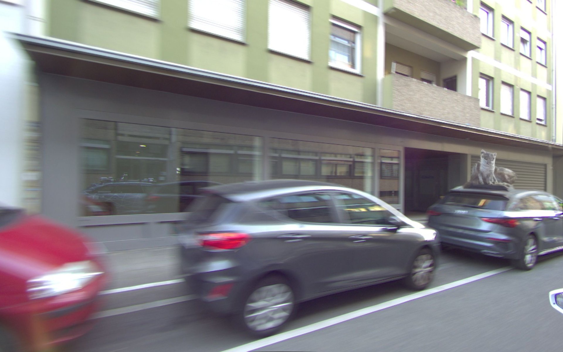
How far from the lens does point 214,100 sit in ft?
20.6

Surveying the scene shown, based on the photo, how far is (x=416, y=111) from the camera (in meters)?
9.23

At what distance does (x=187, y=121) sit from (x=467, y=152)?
1120 cm

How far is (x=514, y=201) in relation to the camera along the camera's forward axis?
531cm

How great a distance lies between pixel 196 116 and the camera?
6.08 meters

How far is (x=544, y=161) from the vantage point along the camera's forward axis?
15.5 metres

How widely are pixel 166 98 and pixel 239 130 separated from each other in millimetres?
1606

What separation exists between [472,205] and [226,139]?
901 cm

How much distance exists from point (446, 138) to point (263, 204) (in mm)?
10307

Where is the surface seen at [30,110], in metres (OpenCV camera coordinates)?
(-4.08, -1.05, 4.66)

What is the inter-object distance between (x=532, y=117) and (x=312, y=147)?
1151 centimetres

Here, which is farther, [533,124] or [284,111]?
[533,124]

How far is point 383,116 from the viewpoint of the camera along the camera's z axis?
7.93m

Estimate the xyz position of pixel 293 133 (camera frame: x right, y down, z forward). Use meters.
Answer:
(0.24, -1.08, 7.33)

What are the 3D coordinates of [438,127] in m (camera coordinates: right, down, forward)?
(5.15, -1.61, 9.60)

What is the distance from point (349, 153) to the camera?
12233mm

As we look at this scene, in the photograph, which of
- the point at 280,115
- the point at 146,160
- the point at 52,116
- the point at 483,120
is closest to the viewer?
the point at 52,116

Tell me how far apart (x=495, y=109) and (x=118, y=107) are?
1462 centimetres

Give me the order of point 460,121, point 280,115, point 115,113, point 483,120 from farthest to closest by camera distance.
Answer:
1. point 483,120
2. point 460,121
3. point 280,115
4. point 115,113

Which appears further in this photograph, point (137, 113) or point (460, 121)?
point (460, 121)

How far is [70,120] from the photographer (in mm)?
4981

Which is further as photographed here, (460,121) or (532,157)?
(532,157)

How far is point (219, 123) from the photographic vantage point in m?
6.36
